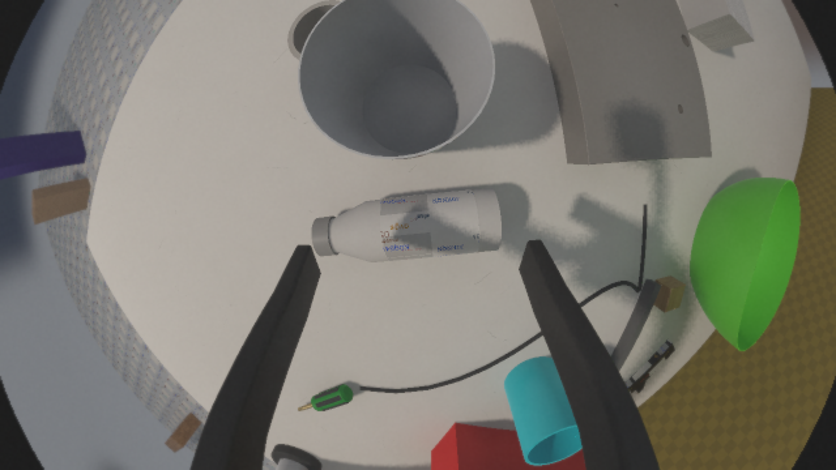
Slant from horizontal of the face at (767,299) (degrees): 86 degrees
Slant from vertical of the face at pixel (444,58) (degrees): 4 degrees
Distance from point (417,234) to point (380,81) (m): 0.12 metres
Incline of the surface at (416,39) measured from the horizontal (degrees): 86 degrees
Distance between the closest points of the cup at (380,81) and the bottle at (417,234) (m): 0.03 metres
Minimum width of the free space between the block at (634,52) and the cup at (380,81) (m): 0.08 metres
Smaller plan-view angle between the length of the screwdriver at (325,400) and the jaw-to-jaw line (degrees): 33 degrees
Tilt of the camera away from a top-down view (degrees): 15 degrees
